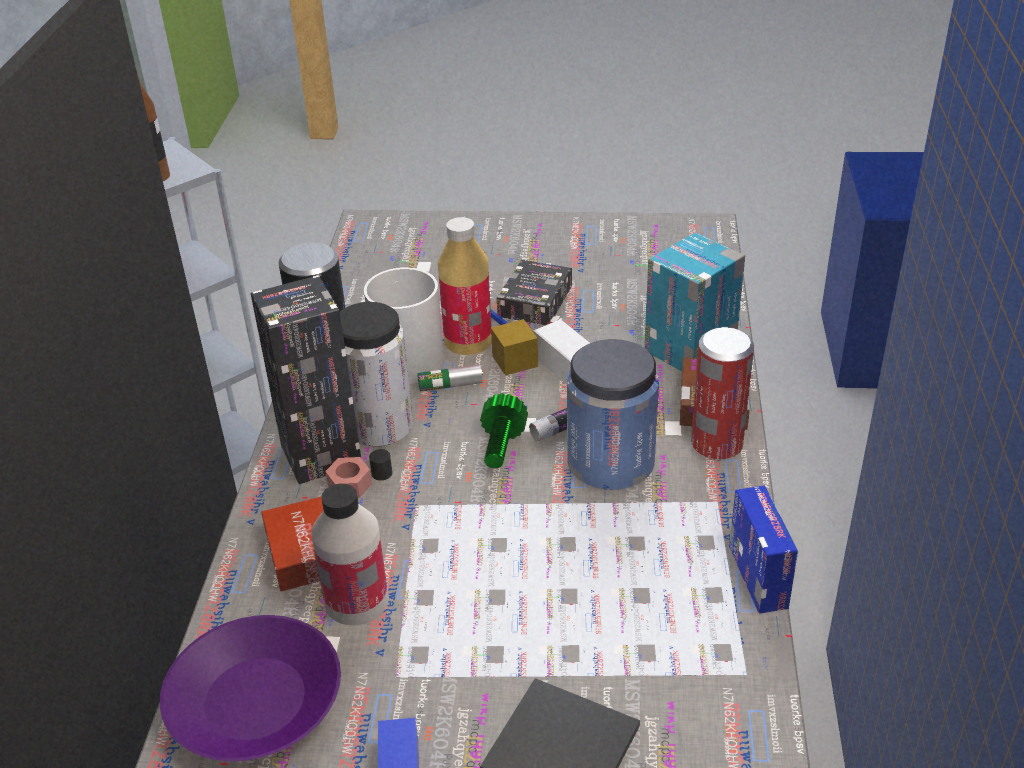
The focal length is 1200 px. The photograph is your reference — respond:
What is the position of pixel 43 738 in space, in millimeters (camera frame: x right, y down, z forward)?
(-525, 397, 1344)

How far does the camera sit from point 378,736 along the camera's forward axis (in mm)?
939

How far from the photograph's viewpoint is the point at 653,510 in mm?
1169

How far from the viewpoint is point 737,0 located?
4.63 m

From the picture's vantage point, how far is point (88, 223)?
1.43 metres

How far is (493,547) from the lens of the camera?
3.731ft

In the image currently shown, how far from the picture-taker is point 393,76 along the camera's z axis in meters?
4.18

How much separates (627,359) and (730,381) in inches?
4.03

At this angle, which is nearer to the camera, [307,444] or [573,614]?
[573,614]

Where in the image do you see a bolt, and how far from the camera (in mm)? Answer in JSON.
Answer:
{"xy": [502, 425], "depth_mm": 1227}

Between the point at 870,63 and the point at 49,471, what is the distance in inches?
138.06

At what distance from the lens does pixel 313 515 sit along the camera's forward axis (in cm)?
113.7

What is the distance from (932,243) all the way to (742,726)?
0.77m

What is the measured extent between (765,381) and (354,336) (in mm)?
1759

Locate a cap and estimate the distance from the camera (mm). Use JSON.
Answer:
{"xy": [380, 464], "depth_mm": 1203}

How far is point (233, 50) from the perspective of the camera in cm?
409.0

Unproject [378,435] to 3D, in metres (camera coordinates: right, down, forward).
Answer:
(-0.138, 0.053, 1.241)

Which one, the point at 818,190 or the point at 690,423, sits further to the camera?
the point at 818,190

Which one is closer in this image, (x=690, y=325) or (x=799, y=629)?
(x=690, y=325)
